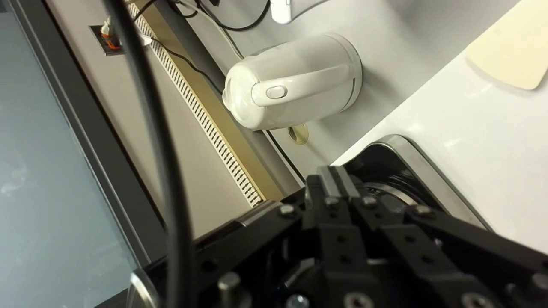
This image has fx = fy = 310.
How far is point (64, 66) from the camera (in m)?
0.775
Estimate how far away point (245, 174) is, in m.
0.737
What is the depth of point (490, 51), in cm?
34.4
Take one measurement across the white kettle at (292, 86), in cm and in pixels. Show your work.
Real span: about 14.2 cm
Edge pixels: (282, 44), (302, 123)
Apparent span = sqrt((302 - 282)^2 + (123 - 44)^2) = 81 px
